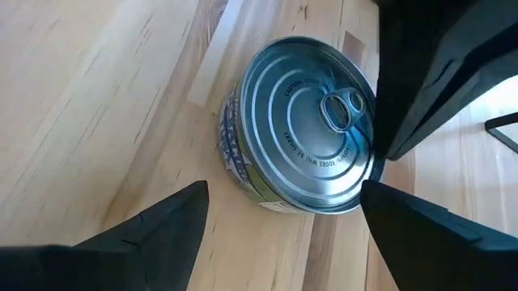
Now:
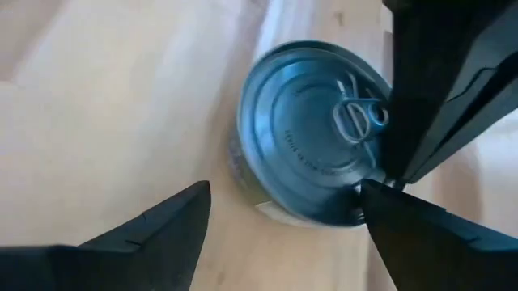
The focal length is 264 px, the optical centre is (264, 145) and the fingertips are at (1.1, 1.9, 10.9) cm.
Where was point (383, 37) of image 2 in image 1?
[344, 37]
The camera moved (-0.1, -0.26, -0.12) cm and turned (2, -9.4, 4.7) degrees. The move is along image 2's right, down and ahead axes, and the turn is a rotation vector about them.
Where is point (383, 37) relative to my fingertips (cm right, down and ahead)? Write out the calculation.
Match in image 1: (344, 37)
Lens distortion: small
Without the rotation = (344, 37) rotated by (-2, 9.4, -4.7) degrees = (383, 33)
Parallax in y = 33 - 37 = -4 px, too small to triangulate
Estimated depth ~ 19.3 cm
Right of the camera = (x - centre x) * depth / focal length = (383 - 264) * 19.3 / 264 = 8.7 cm
Down from the camera = (y - centre y) * depth / focal length = (37 - 145) * 19.3 / 264 = -7.9 cm
From the fingertips = (right, down, depth) - fingertips = (8.7, -7.9, 19.3) - (1.1, 1.9, 10.9) = (7.6, -9.8, 8.4) cm
Between the fingers? no
